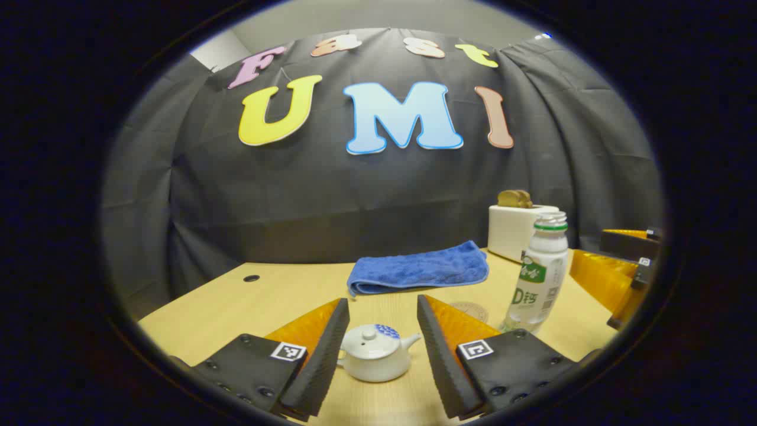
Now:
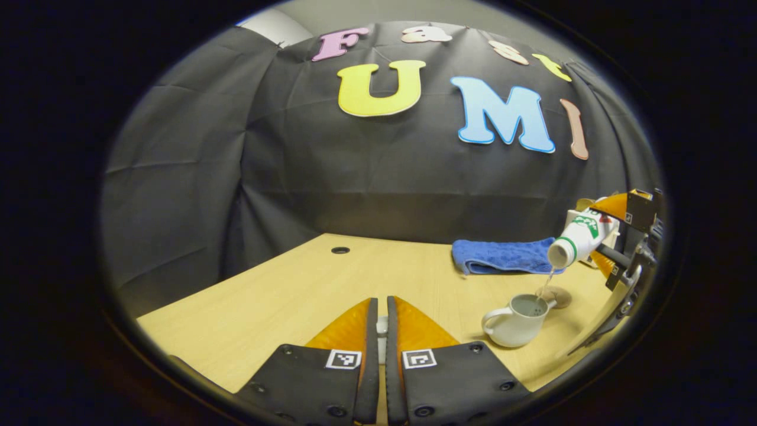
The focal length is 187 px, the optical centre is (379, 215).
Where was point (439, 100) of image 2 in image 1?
[333, 114]
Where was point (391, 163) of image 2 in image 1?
[284, 187]
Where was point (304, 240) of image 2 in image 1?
[226, 271]
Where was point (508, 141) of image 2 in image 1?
[403, 144]
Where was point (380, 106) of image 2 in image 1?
[273, 132]
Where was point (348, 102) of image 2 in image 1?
[246, 132]
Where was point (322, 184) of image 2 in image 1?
[231, 216]
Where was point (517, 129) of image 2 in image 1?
[414, 129]
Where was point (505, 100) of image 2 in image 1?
[402, 101]
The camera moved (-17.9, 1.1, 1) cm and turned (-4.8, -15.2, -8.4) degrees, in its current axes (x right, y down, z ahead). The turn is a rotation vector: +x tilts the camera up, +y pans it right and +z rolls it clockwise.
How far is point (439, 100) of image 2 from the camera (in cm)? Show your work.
In image 1: (333, 114)
Lens distortion: too large to triangulate
Depth by eye ≈ 53.1 cm
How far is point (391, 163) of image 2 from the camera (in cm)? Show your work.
In image 1: (284, 187)
Lens distortion: too large to triangulate
Depth by eye ≈ 61.4 cm
